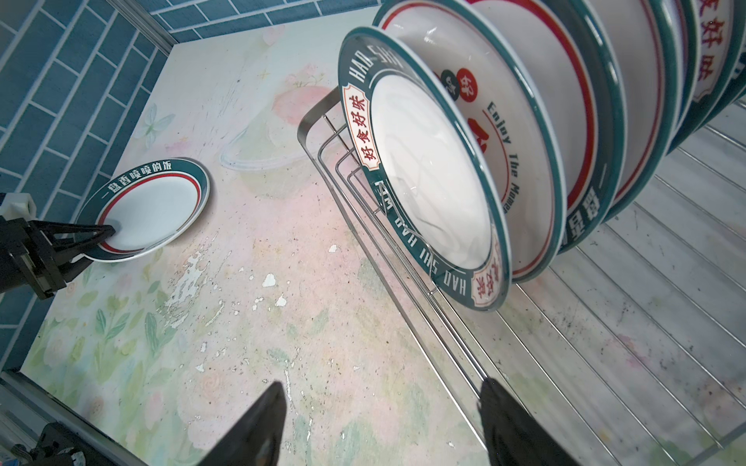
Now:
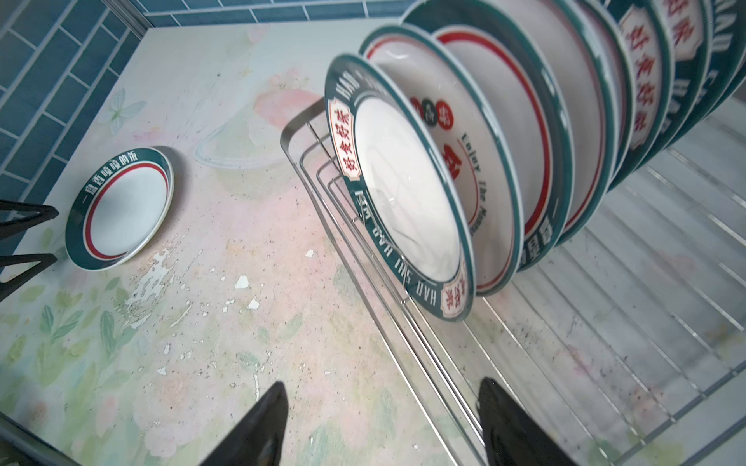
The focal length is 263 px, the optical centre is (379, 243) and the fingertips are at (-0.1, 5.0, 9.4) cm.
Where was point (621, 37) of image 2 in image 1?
out of view
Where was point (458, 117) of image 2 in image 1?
[483, 84]
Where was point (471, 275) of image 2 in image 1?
[505, 258]
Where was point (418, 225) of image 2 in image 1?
[442, 211]
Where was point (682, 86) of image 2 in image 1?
out of view
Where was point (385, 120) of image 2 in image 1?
[403, 100]
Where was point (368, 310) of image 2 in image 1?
[394, 304]
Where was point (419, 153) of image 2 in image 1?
[441, 131]
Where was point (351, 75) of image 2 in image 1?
[365, 53]
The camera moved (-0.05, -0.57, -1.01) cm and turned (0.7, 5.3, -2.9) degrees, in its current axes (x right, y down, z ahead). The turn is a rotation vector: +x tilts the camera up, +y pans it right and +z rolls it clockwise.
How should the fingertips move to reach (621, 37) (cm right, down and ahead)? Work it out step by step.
Match in image 1: out of view, so can't triangulate
Estimated depth: about 15.0 cm
Right of the camera: about 13.8 cm
Down from the camera: about -11.1 cm
Offset = (right, down, depth) - fingertips = (13.8, -11.1, 15.0) - (-0.1, 5.0, 9.4) = (13.9, -16.1, 5.6) cm
Would closing now pinch that exact spot? no
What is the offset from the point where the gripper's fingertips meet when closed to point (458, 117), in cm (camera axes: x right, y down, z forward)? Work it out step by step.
Match in image 1: (483, 84)
Lens distortion: small
Without the rotation = (483, 84) rotated by (-0.7, -5.3, 2.9) degrees = (463, 98)
Disparity in y = 98 - 117 = -19 px
Pixels from centre = 98 - 243 = -145 px
Depth = (focal length * move down - pixels from centre * move ahead) / disparity = (263 * (-0.57) - (-145) * (-1.01)) / (-19) = (-149.91 - 146.45) / (-19) = -296.36 / (-19) = 15.6 cm
Right of the camera: about 4.7 cm
Down from the camera: about -7.1 cm
Offset = (right, down, depth) - fingertips = (4.7, -7.1, 15.6) - (-0.1, 5.0, 9.4) = (4.8, -12.1, 6.2) cm
Would closing now pinch that exact spot? no
